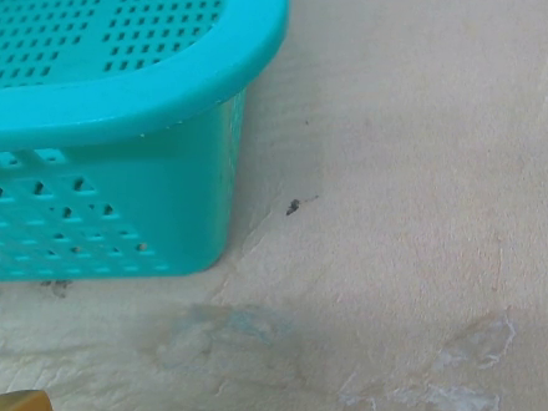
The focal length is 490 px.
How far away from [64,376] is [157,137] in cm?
10.5

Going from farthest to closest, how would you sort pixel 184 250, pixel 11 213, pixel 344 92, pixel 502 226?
pixel 344 92
pixel 502 226
pixel 184 250
pixel 11 213

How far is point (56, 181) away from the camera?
4.65 inches

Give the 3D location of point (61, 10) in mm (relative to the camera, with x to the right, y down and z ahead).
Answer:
(-137, -125, 330)

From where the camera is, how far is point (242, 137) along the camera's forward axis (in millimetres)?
234

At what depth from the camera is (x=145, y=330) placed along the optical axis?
174mm

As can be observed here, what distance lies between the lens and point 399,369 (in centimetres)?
15.3

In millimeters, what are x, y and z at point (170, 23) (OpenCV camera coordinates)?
(-63, -111, 309)

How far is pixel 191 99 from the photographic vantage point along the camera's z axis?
8.5 cm

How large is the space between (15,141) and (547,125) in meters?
0.215

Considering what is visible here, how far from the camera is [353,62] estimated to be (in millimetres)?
264

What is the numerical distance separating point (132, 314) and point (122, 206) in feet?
0.209

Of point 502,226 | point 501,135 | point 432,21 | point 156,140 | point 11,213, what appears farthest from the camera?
point 432,21

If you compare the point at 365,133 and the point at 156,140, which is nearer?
the point at 156,140

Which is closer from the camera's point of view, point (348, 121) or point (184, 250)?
point (184, 250)

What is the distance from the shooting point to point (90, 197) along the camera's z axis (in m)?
0.125

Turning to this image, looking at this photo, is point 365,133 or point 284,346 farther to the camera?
point 365,133

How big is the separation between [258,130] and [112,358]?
0.400ft

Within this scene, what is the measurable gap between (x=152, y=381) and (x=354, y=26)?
0.729 ft

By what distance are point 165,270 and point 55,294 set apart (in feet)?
0.156

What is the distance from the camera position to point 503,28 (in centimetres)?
27.1

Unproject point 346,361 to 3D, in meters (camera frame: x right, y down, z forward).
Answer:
(0.024, 0.051, 0.157)

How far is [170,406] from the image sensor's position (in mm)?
154
